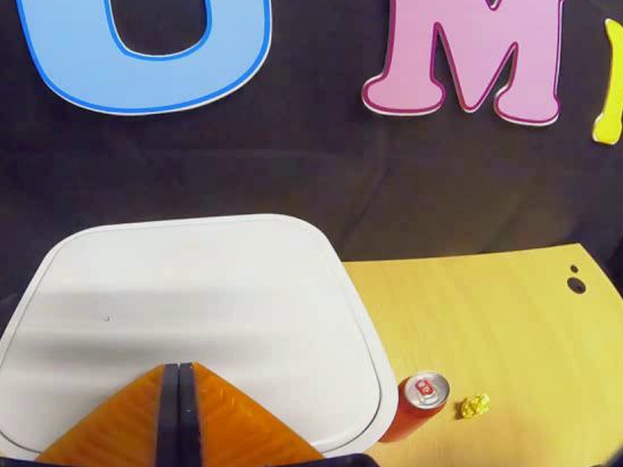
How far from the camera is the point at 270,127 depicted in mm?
454

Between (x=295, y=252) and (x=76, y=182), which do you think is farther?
(x=76, y=182)

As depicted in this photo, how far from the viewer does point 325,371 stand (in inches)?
6.82

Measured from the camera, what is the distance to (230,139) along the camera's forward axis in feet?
1.488

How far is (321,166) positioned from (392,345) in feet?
1.073

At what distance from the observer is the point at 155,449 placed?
0.081m

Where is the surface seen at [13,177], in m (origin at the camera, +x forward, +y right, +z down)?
(0.403, -0.438, -0.095)

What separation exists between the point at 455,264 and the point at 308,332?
0.596 m

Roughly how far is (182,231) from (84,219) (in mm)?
343

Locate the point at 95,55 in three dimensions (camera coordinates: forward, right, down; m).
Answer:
(0.316, -0.231, -0.237)

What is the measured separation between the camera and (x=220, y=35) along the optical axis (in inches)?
13.84

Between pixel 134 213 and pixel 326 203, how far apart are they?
0.296 meters

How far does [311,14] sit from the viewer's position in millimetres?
362

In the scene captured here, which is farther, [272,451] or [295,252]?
[295,252]

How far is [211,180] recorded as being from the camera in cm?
49.2

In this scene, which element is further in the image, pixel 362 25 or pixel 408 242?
pixel 408 242

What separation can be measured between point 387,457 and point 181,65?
23.93 inches

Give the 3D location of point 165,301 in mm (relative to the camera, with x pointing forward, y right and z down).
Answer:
(201, -85, 47)

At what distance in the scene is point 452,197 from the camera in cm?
59.4

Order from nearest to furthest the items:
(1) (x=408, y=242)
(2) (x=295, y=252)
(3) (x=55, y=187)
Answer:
(2) (x=295, y=252) → (3) (x=55, y=187) → (1) (x=408, y=242)

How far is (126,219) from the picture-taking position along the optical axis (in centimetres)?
50.8

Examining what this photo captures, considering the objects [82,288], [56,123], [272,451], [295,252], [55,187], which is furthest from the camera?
[55,187]

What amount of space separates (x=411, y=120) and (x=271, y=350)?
16.32 inches
